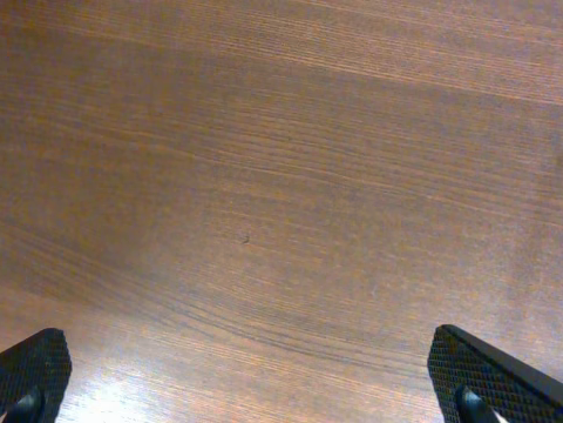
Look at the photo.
Depth estimate for point (447, 401), please.
Answer: Approximately 0.091 metres
What's the distance from my viewpoint to point (381, 87)?
Answer: Approximately 0.364 metres
Distance of point (61, 74) from the lens?
Answer: Approximately 0.385 metres
How distant is point (468, 81) from point (447, 401)?
Answer: Approximately 0.340 metres
From this vantage point, how far off is point (63, 44)?
Answer: Approximately 0.386 metres
What's the spatial distance between point (61, 74) and point (116, 201)?
Answer: Approximately 0.149 metres
